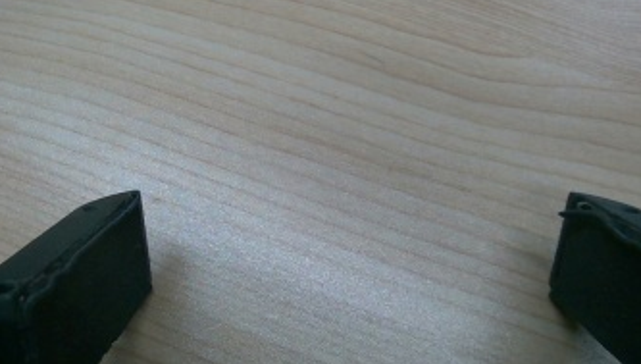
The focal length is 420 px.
Looking through the camera, the wooden table at (x=337, y=93) is about 12.0 centimetres away.
The actual distance between the spot at pixel (x=464, y=87) and the wooden table at (x=337, y=93) is close to 3.7 centimetres.
The distance from the spot at pixel (x=237, y=103) to the spot at pixel (x=251, y=43) is 2.3 centimetres.
Looking through the camera, the spot at pixel (x=4, y=249) is about 9.9 centimetres away.
As far as I can tell, the spot at pixel (x=91, y=43) is 12.8 centimetres from the camera.
